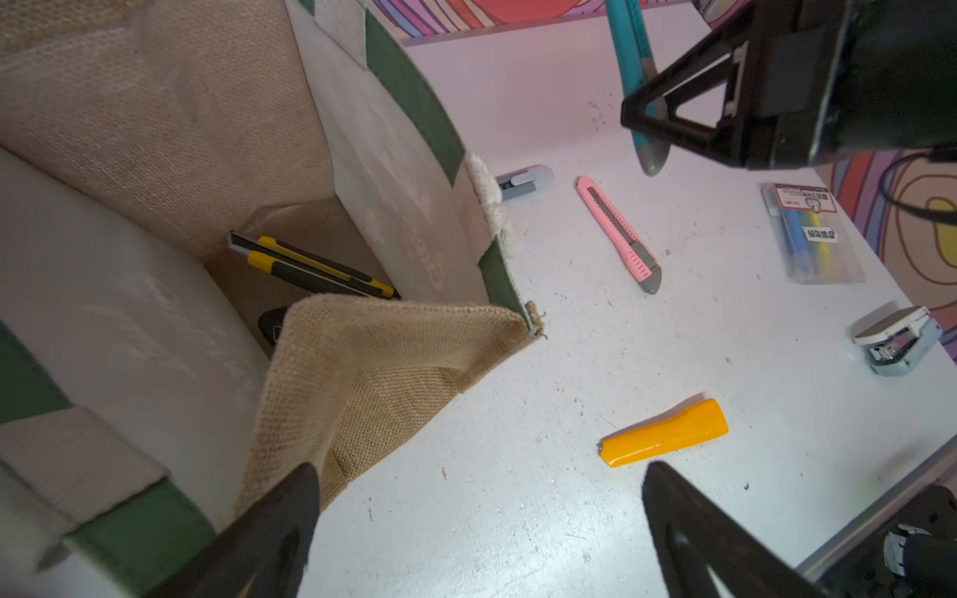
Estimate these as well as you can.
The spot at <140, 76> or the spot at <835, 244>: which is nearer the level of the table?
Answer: The spot at <835, 244>
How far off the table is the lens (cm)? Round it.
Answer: 34 cm
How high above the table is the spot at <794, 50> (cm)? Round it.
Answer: 26 cm
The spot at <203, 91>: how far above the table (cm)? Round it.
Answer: 16 cm
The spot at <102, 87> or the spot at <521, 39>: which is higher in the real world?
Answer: The spot at <102, 87>
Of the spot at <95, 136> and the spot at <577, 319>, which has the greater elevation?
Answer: The spot at <95, 136>
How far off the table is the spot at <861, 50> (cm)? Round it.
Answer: 27 cm
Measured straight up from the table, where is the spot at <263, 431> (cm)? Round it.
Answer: 22 cm
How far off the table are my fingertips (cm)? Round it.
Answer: 24 cm
